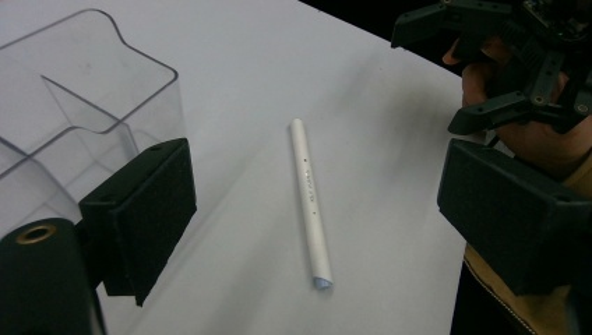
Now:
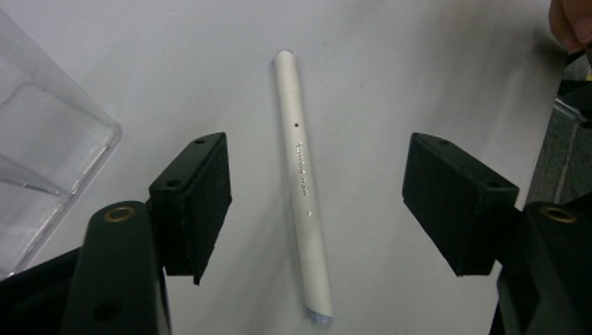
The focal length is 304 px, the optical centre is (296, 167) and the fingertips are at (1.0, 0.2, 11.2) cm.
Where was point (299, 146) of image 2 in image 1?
[307, 172]
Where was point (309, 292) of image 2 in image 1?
[314, 264]
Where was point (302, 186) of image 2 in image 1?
[309, 196]
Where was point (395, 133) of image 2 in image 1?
[370, 172]
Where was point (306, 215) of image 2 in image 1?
[312, 214]
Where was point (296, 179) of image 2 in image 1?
[305, 191]
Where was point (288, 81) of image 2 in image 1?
[299, 135]
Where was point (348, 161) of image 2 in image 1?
[340, 187]
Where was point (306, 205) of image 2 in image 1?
[312, 208]
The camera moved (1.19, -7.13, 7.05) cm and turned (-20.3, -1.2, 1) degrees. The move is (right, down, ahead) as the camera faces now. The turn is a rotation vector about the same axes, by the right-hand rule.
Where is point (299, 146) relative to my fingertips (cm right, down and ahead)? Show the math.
In image 1: (307, 172)
Lens distortion: small
Corrected for the turn = (307, 172) rotated by (20.3, 1.2, -1) degrees = (313, 60)
Shift in y = 60 − 146 = -86 px
Pixels from centre = 60 − 167 = -107 px
Depth = (focal length × move down − pixels from centre × move ahead) ÷ shift = (304 × (-7.13) − (-107) × 7.05) ÷ (-86) = (-2167.52 − (-754.35)) ÷ (-86) = -1413.17 ÷ (-86) = 16.4 cm
Right of the camera = (x − centre x) × depth ÷ focal length = (299 − 296) × 16.4 ÷ 304 = 0.2 cm
Down from the camera = (y − centre y) × depth ÷ focal length = (146 − 167) × 16.4 ÷ 304 = -1.1 cm
Offset = (right, down, depth) − fingertips = (0.2, -1.1, 16.4) − (1.0, 0.2, 11.2) = (-0.8, -1.3, 5.2) cm
Would the fingertips close on that exact spot? no
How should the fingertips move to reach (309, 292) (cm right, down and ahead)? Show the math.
In image 1: (314, 264)
Lens distortion: small
Corrected for the turn = (314, 264) rotated by (20.3, 1.2, -1) degrees = (320, 153)
Shift in y = 153 − 292 = -139 px
Pixels from centre = 153 − 167 = -14 px
Depth = (focal length × move down − pixels from centre × move ahead) ÷ shift = (304 × (-7.13) − (-14) × 7.05) ÷ (-139) = (-2167.52 − (-98.7)) ÷ (-139) = -2068.82 ÷ (-139) = 14.9 cm
Right of the camera = (x − centre x) × depth ÷ focal length = (309 − 296) × 14.9 ÷ 304 = 0.6 cm
Down from the camera = (y − centre y) × depth ÷ focal length = (292 − 167) × 14.9 ÷ 304 = 6.1 cm
Offset = (right, down, depth) − fingertips = (0.6, 6.1, 14.9) − (1.0, 0.2, 11.2) = (-0.4, 5.9, 3.7) cm
Would the fingertips close on that exact spot? no
